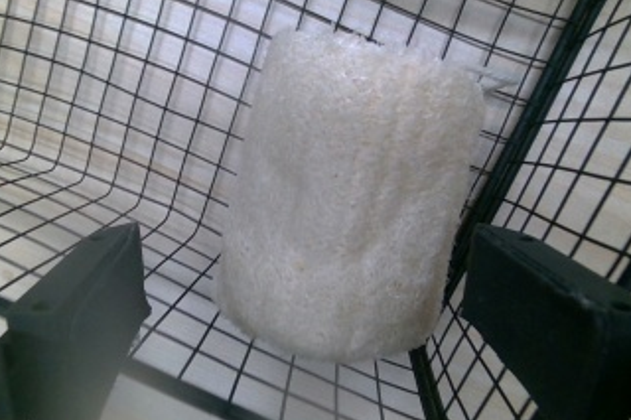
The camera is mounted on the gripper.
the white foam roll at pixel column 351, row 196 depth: 0.098m
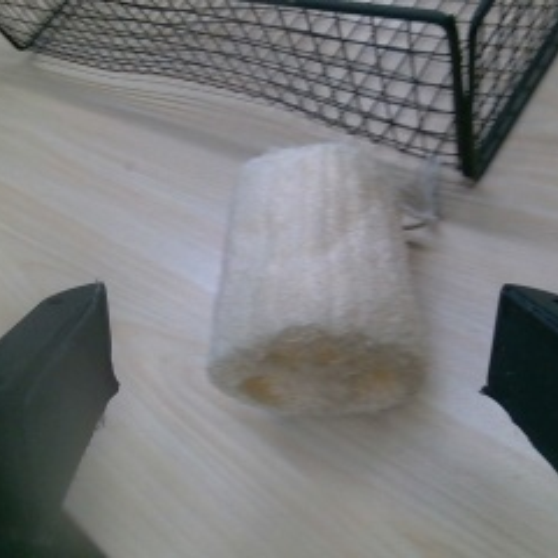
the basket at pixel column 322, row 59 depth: 0.265m
